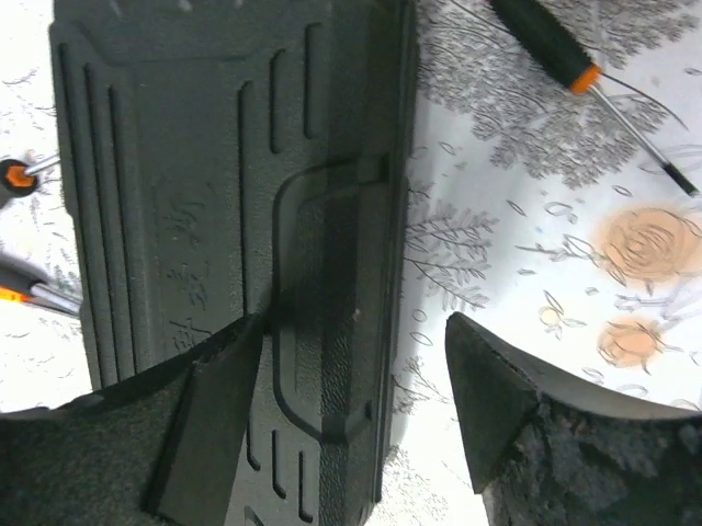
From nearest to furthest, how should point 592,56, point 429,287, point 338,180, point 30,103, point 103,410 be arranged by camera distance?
point 103,410, point 338,180, point 592,56, point 429,287, point 30,103

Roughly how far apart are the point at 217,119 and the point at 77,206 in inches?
3.32

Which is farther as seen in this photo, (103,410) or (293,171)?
(293,171)

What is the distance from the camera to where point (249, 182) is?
0.139m

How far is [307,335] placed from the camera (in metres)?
0.142

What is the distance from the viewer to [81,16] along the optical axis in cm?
15.4

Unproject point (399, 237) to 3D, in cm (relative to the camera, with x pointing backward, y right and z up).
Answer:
(-17.4, 1.8, 1.2)

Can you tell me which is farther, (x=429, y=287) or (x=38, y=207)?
(x=38, y=207)

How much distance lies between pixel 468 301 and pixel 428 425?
0.068m

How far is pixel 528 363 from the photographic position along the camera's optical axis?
9.6 cm

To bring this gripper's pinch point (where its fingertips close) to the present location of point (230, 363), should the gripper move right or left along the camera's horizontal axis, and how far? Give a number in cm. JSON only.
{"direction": "left", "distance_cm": 3.2}

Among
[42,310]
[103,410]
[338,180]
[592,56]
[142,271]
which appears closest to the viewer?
[103,410]

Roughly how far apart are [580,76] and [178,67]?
13.6 centimetres

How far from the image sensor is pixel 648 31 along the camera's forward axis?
0.142 m

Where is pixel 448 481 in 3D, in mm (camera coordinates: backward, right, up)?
(-212, 46, -107)

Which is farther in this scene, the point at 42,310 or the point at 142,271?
the point at 42,310

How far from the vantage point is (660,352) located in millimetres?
162

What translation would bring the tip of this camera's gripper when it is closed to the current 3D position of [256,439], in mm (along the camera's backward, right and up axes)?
(-16, -37, -48)

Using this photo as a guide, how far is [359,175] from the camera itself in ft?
0.426

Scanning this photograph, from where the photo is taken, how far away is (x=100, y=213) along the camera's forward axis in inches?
6.84

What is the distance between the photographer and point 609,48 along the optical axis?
5.79 inches

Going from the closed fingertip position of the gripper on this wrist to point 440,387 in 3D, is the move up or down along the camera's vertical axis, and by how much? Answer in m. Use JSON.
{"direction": "down", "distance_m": 0.038}

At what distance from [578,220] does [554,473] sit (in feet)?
0.396

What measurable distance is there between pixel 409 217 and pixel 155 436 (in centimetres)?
14.2

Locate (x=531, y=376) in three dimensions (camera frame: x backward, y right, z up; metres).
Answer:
(-0.087, 0.036, -0.022)

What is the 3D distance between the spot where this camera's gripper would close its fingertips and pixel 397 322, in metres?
0.050

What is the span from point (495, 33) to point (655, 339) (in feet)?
0.429
